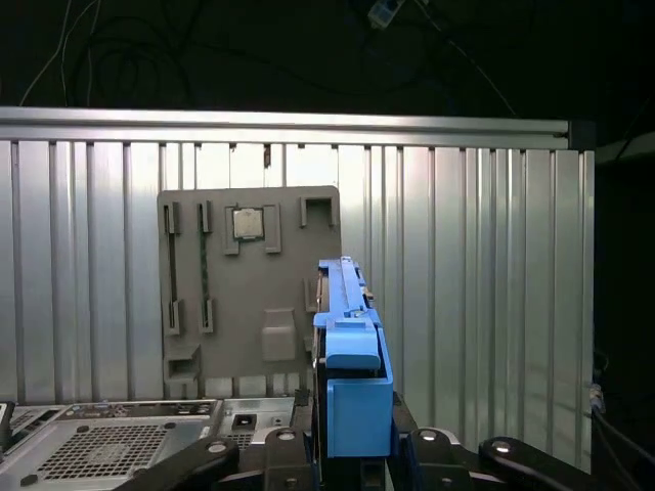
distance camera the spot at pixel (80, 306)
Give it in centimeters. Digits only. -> 44.9
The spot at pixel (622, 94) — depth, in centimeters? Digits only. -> 140.1
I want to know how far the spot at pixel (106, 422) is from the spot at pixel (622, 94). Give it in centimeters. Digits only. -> 175.7
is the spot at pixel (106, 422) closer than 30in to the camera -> Yes
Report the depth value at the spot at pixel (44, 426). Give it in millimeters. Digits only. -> 391
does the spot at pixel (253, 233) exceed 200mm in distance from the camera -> Yes
